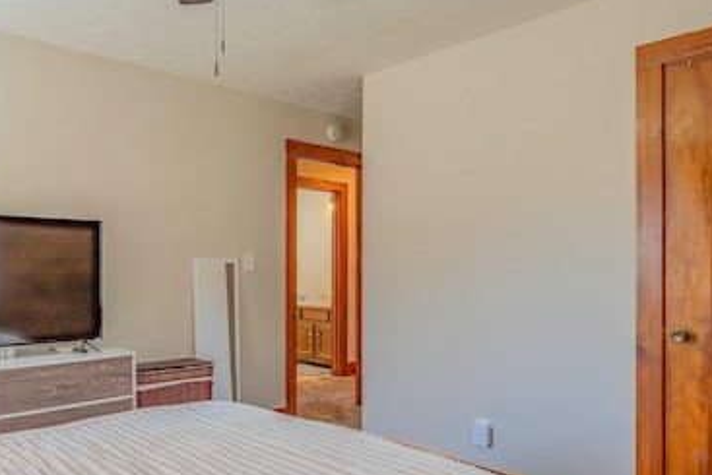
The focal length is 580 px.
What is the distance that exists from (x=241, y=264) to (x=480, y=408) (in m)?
1.95

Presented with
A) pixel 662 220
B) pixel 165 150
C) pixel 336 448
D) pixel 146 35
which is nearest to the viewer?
pixel 336 448

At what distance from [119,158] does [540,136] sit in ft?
8.05

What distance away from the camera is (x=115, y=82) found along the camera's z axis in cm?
352

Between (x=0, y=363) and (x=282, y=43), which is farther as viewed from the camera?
(x=282, y=43)

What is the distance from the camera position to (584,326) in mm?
2788

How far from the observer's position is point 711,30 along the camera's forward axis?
2.50 m

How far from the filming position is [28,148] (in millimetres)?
3153

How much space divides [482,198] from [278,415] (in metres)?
1.76

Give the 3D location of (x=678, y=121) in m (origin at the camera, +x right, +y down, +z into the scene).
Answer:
(1.36, -0.49, 2.58)

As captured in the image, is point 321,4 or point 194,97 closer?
point 321,4

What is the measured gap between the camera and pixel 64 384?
2819 millimetres

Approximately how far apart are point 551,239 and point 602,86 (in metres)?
0.74

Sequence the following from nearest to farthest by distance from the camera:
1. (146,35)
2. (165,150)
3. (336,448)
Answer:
(336,448), (146,35), (165,150)

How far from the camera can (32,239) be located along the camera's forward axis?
2.96 metres

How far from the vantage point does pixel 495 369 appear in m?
3.10

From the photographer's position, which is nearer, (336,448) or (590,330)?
(336,448)

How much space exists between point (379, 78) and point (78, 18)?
5.91 ft

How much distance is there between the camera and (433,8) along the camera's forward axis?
290 centimetres

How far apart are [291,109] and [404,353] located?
6.97ft

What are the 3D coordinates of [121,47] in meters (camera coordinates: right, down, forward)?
(-1.36, -1.09, 3.32)

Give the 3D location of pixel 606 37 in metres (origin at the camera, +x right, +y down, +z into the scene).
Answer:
(1.15, -0.92, 2.81)

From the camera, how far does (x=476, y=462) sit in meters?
3.17
